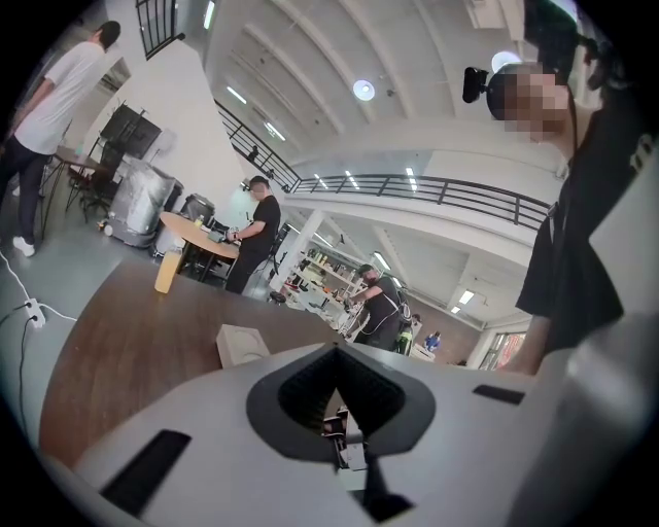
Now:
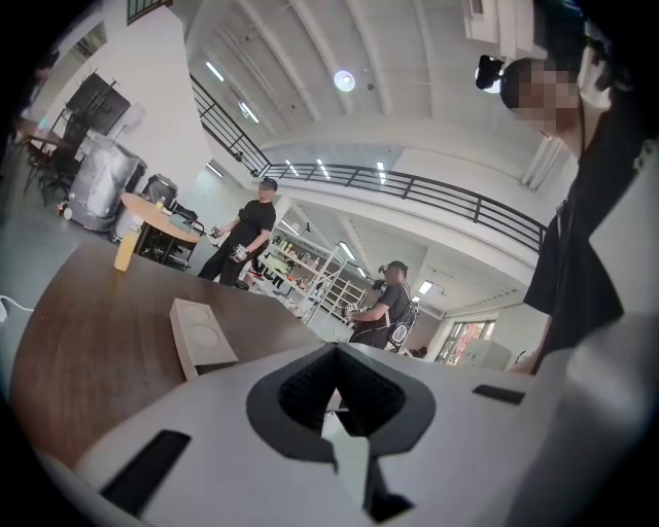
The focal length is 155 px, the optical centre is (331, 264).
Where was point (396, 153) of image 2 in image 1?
[425, 157]
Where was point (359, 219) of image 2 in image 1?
[394, 229]
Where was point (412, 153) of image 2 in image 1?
[441, 156]
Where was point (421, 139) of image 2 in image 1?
[449, 140]
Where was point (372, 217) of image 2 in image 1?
[407, 226]
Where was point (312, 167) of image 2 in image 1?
[341, 179]
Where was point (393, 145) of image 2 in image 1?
[420, 149]
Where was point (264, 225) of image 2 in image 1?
moved
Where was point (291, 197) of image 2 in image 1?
[324, 210]
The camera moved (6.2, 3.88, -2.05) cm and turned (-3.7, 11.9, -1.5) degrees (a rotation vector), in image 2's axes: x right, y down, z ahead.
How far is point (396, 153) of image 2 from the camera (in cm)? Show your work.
Same point in image 1: (425, 157)
Lens distortion: too large to triangulate
Estimated depth ≈ 300.1 cm
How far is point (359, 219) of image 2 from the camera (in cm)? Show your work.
Same point in image 1: (394, 229)
Lens distortion: small
Corrected for the turn = (394, 229) rotated by (3.7, -11.9, 1.5) degrees = (361, 222)
Shift in y = 222 - 219 = 3 px, too small to triangulate
Estimated depth ≈ 264.5 cm
